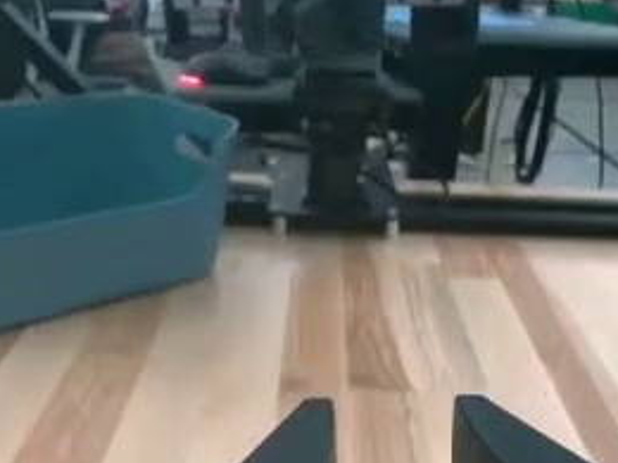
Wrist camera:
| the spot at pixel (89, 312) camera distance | 56.3cm |
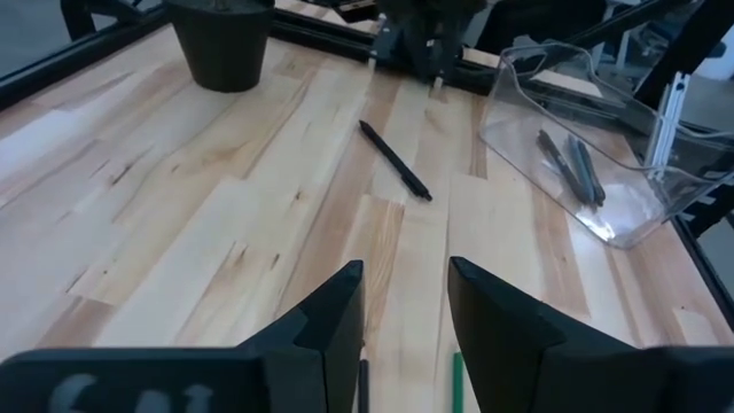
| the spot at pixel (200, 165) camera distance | 36.0cm |
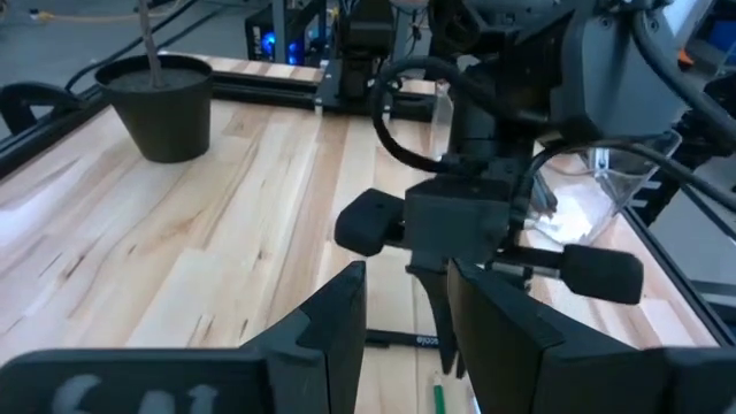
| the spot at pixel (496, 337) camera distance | 7.4cm |
